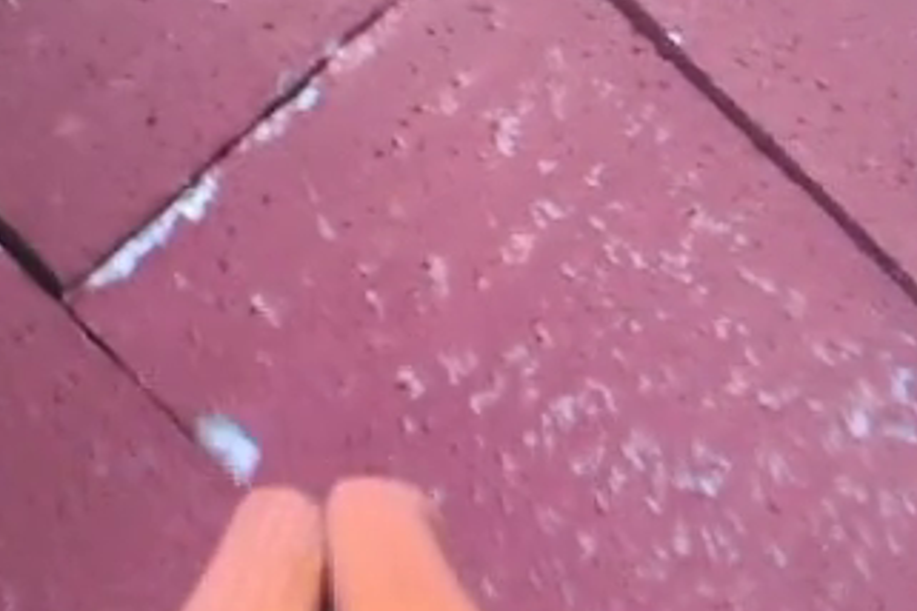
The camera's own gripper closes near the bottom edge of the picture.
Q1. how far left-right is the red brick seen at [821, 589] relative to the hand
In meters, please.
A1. right: 0.088

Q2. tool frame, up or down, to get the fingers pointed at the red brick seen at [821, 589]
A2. down

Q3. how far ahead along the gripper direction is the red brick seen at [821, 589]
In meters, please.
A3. 0.111

